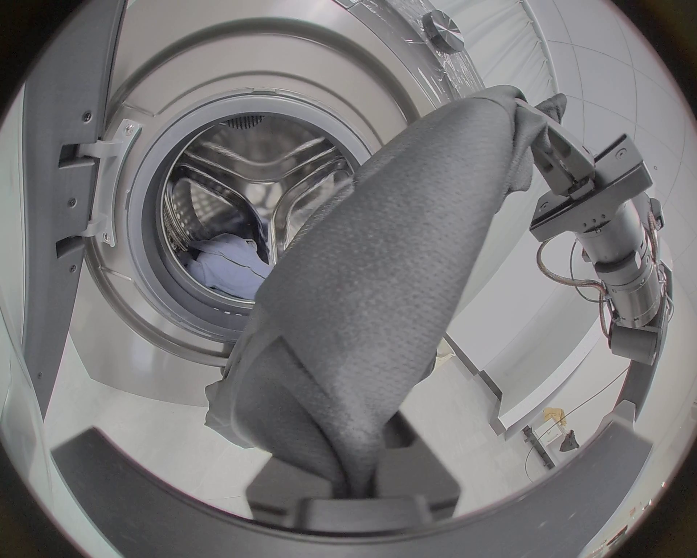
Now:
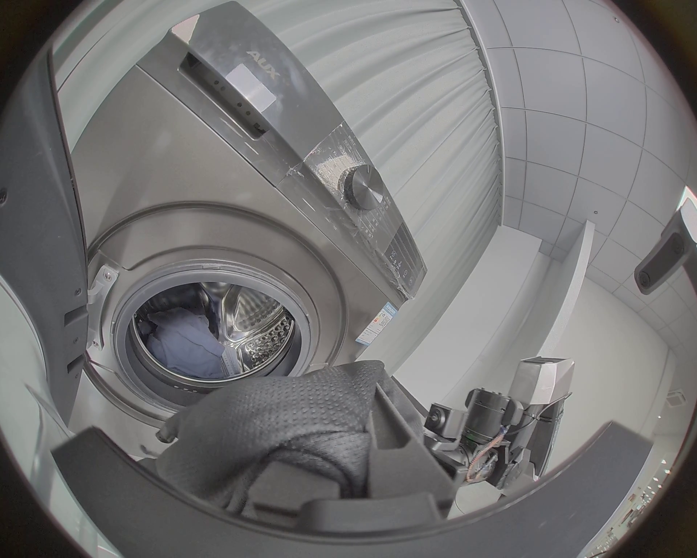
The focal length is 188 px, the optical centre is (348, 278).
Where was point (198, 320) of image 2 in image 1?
[245, 243]
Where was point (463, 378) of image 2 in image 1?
[517, 337]
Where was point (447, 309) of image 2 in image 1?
[505, 260]
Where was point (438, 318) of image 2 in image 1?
[495, 269]
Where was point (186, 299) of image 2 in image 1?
[232, 227]
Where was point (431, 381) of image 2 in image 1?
[483, 337]
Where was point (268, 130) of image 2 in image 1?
out of view
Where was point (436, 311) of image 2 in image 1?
[494, 260]
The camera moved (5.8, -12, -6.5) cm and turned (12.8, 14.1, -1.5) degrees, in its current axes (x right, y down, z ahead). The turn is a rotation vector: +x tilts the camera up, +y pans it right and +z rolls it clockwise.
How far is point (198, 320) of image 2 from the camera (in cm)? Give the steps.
Same point in image 1: (245, 243)
Lens distortion: too large to triangulate
Estimated depth: about 42.0 cm
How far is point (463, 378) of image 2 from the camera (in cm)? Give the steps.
Same point in image 1: (517, 337)
Lens distortion: too large to triangulate
Estimated depth: about 196.1 cm
